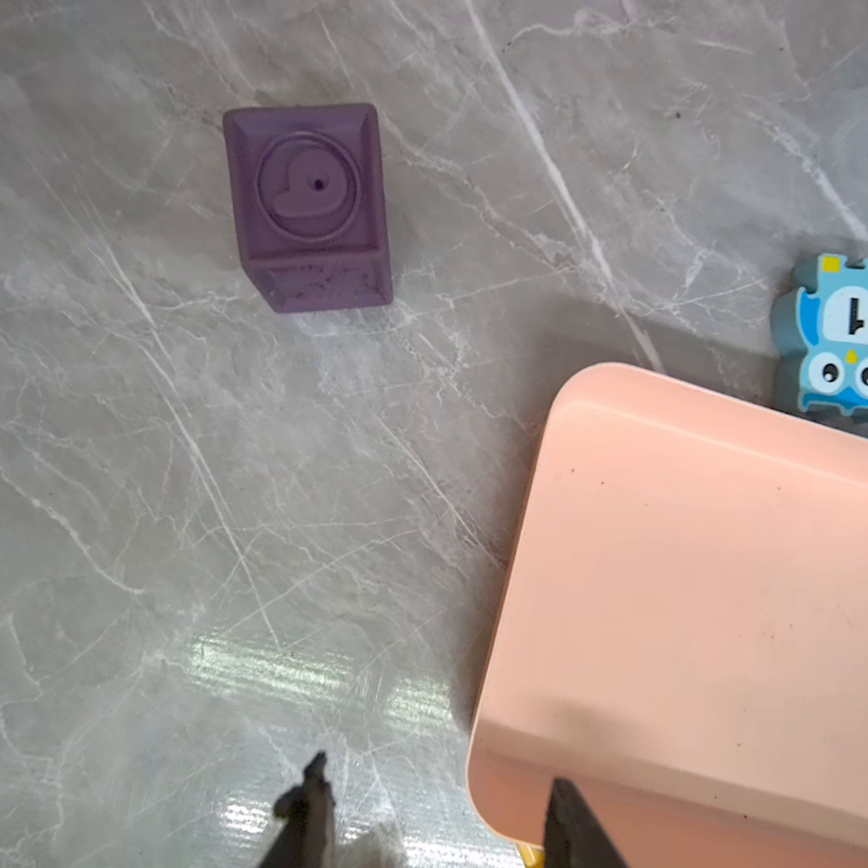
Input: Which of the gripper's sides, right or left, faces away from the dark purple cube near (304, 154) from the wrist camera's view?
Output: Right.
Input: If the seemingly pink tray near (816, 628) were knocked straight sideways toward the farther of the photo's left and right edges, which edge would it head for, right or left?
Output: Left.
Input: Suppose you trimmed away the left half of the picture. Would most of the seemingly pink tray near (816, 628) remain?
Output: Yes.
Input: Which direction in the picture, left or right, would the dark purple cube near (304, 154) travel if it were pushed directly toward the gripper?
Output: Right.
